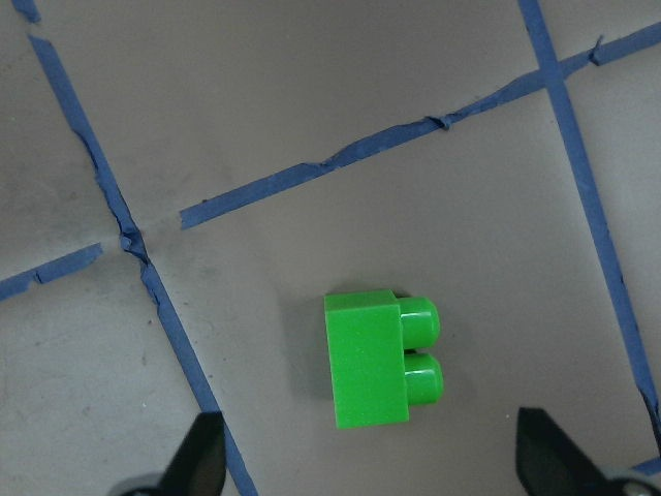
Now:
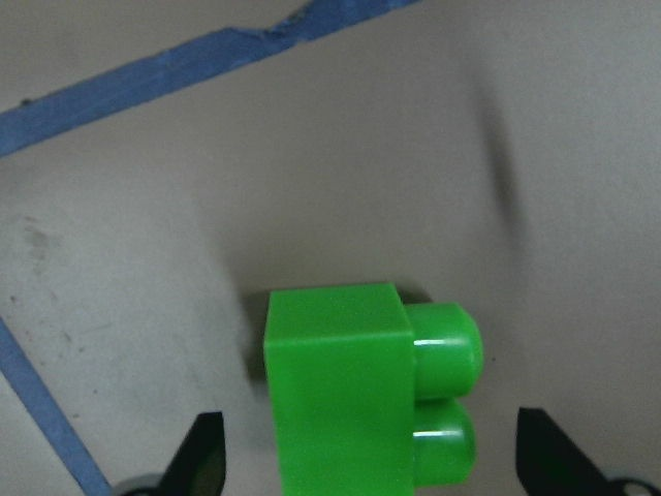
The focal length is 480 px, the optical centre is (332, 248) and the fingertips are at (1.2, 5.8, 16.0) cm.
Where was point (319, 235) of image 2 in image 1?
[350, 263]
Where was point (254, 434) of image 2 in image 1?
[313, 385]
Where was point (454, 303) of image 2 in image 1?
[424, 297]
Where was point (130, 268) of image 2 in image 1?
[249, 284]
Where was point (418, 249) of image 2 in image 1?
[403, 269]
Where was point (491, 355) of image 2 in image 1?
[451, 333]
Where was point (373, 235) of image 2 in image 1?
[378, 262]
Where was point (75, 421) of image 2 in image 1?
[210, 379]
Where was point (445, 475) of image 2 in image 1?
[426, 397]
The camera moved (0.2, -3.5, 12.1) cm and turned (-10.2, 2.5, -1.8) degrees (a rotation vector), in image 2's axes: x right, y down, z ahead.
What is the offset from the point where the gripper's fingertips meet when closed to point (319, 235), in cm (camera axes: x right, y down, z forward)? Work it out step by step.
Same point in image 1: (350, 263)
Lens distortion: small
With the camera's turn undone = (350, 263) rotated by (10.2, -2.5, 1.8) degrees = (330, 177)
Parallax in y = 177 - 235 = -58 px
Pixels from centre = 177 - 248 = -71 px
Depth = (focal length * move down - pixels from centre * move ahead) / parallax = (480 * (-3.5) - (-71) * 12.1) / (-58) = (-1680 - (-859.1)) / (-58) = -820.9 / (-58) = 14.2 cm
Right of the camera = (x - centre x) * depth / focal length = (319 - 332) * 14.2 / 480 = -0.4 cm
Down from the camera = (y - centre y) * depth / focal length = (235 - 248) * 14.2 / 480 = -0.4 cm
Offset = (right, down, depth) - fingertips = (-0.4, -0.4, 14.2) - (1.2, 5.8, 16.0) = (-1.6, -6.2, -1.8) cm
Between the fingers? no
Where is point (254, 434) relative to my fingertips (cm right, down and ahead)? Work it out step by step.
Same point in image 1: (313, 385)
Lens distortion: small
With the camera's turn undone = (313, 385) rotated by (10.2, -2.5, 1.8) degrees = (290, 295)
Parallax in y = 295 - 434 = -139 px
Pixels from centre = 295 - 248 = 47 px
Depth = (focal length * move down - pixels from centre * move ahead) / parallax = (480 * (-3.5) - 47 * 12.1) / (-139) = (-1680 - 568.7) / (-139) = -2248.7 / (-139) = 16.2 cm
Right of the camera = (x - centre x) * depth / focal length = (254 - 332) * 16.2 / 480 = -2.6 cm
Down from the camera = (y - centre y) * depth / focal length = (434 - 248) * 16.2 / 480 = 6.3 cm
Offset = (right, down, depth) - fingertips = (-2.6, 6.3, 16.2) - (1.2, 5.8, 16.0) = (-3.8, 0.5, 0.2) cm
Between the fingers? maybe
